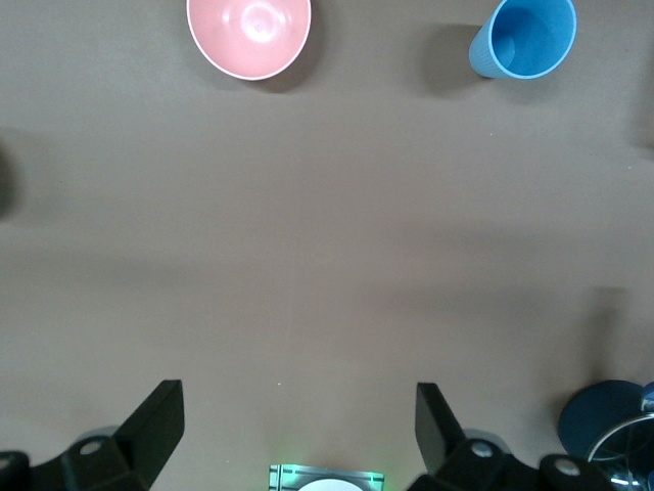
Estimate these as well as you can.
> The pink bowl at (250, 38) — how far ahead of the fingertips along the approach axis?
Approx. 338 mm.
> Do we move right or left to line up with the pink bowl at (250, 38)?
It's left for the pink bowl at (250, 38).
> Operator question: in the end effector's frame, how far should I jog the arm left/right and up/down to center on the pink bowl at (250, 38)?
The gripper should go 80 mm to the left and 271 mm up.
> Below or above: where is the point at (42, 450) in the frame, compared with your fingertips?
In the frame, the point at (42, 450) is below the fingertips.
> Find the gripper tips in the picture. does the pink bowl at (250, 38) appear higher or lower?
The pink bowl at (250, 38) is higher in the picture.
